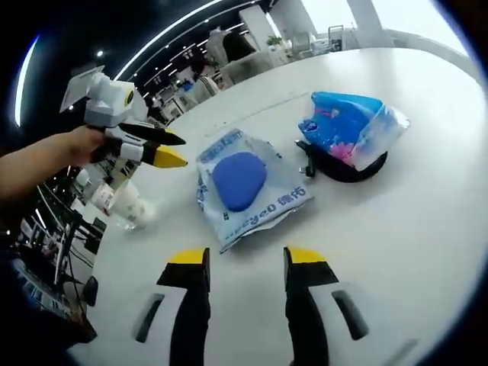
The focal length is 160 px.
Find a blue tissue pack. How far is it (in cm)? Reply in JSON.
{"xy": [271, 194], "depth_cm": 16.7}
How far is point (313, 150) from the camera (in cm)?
17.5
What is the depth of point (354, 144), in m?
0.118
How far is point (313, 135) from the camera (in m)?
0.174
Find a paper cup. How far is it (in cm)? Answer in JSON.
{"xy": [127, 205], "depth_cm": 22.9}
